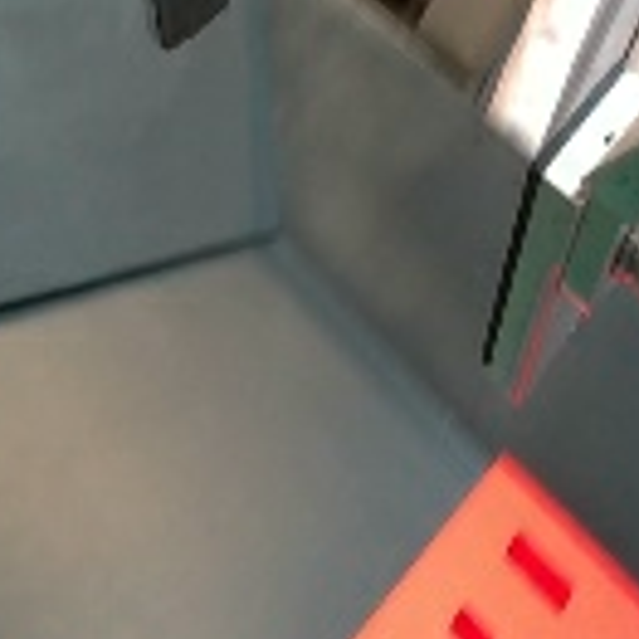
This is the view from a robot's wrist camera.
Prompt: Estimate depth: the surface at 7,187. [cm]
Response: ~42.7cm

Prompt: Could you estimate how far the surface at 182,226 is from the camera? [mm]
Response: ~531mm

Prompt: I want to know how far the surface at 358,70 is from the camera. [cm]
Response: ~58.2cm

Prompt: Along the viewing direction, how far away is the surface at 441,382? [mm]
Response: ~554mm

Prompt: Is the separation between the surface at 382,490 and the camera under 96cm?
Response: yep

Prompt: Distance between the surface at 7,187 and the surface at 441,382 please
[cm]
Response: ~30.8cm

